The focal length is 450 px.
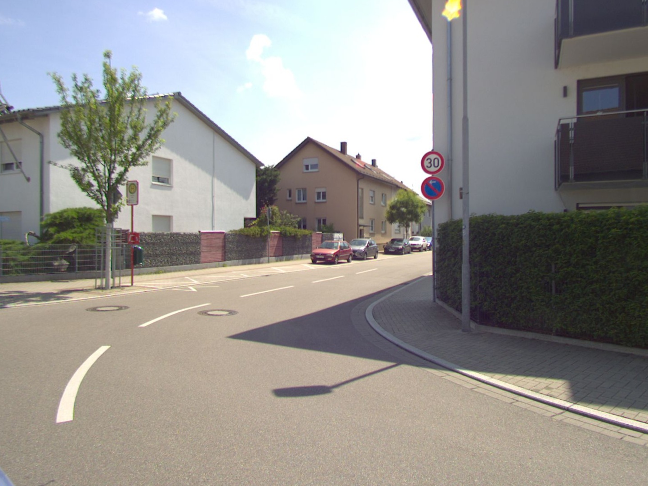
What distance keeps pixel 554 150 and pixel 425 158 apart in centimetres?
297

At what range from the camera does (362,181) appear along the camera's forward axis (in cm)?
4144

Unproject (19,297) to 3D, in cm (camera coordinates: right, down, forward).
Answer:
(-800, 138, 1191)

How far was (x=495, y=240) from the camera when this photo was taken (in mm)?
7551

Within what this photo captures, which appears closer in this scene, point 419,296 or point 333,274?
point 419,296

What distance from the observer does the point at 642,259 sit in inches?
237

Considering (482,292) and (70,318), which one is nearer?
(482,292)

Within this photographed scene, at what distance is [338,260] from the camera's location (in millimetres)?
27114

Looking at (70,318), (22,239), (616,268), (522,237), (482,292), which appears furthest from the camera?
(22,239)

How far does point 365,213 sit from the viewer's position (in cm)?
4222

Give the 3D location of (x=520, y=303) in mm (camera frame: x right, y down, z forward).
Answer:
(3211, 954, 7303)

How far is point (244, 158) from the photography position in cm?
2911

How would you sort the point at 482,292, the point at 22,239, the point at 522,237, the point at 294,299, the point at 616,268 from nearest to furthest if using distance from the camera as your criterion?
the point at 616,268 < the point at 522,237 < the point at 482,292 < the point at 294,299 < the point at 22,239

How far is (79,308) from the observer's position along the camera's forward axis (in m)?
10.1

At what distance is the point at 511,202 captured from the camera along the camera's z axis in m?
10.8

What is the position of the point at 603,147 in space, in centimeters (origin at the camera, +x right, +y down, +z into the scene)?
(531, -177, 843)

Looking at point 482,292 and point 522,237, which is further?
point 482,292

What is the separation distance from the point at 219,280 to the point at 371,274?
24.1ft

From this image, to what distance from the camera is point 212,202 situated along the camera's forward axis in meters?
26.3

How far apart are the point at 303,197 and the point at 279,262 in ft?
51.4

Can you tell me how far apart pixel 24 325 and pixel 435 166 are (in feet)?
30.6

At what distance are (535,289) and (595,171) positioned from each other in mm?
3109

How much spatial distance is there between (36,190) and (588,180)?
19030 mm
